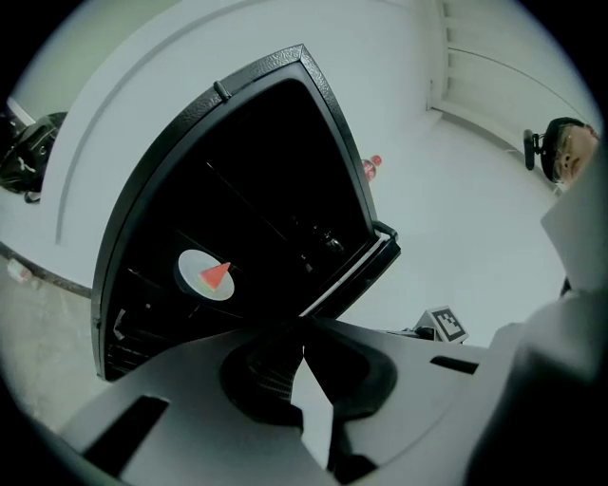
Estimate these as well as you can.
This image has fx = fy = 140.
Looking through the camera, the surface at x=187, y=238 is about 37.4 centimeters away.
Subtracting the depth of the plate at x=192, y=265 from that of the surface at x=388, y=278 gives 28.9 centimeters.
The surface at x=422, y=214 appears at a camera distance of 55.8 centimeters.
